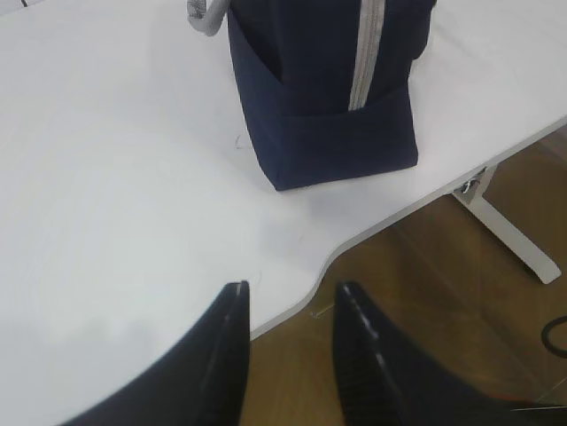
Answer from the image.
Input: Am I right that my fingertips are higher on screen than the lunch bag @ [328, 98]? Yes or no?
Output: no
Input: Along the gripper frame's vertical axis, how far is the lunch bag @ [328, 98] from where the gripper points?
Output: 3.1 centimetres up
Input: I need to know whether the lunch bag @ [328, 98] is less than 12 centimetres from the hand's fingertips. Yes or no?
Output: no
